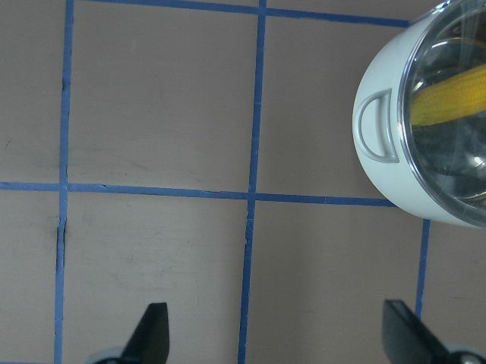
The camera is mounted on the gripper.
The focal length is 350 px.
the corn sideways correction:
Right by 21 cm.
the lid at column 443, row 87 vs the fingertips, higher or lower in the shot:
Higher.
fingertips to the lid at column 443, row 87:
Right by 21 cm, up by 14 cm, forward by 24 cm.
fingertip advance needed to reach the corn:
23 cm.
